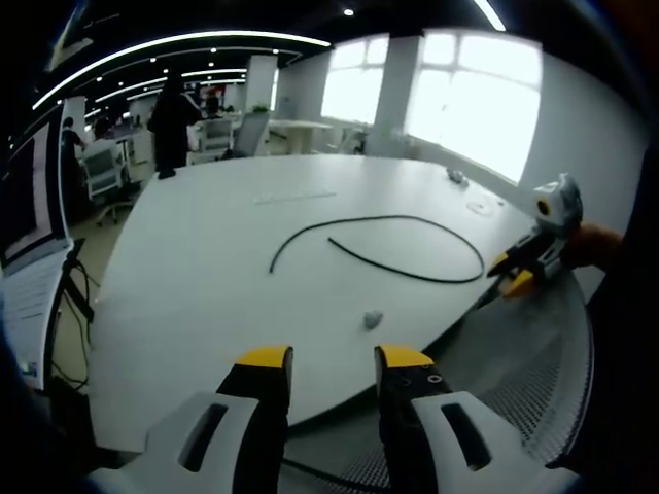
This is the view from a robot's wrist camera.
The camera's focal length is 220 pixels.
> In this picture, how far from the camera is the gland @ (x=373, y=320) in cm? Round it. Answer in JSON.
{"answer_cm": 34}
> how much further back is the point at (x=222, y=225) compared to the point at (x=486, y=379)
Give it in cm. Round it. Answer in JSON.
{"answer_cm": 35}
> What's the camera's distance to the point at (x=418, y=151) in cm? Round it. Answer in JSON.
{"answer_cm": 253}
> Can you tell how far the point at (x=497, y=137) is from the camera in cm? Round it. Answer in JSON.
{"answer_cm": 166}
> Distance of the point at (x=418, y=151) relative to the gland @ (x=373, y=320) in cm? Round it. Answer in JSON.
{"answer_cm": 282}
